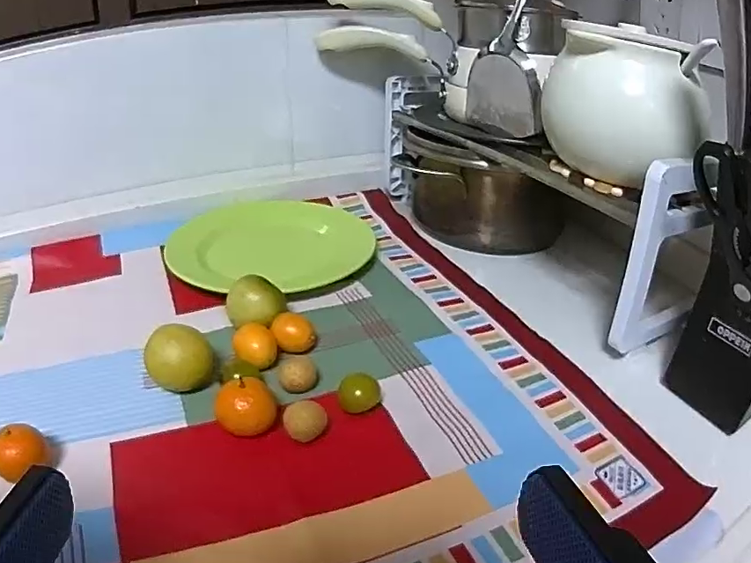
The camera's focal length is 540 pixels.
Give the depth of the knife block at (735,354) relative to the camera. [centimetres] 29.9 cm.
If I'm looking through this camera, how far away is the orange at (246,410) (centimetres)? 34.0 cm.
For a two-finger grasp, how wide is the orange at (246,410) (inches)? 1.6 in.
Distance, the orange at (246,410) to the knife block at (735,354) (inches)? 14.0 in.
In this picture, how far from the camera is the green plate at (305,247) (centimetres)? 58.6 cm.
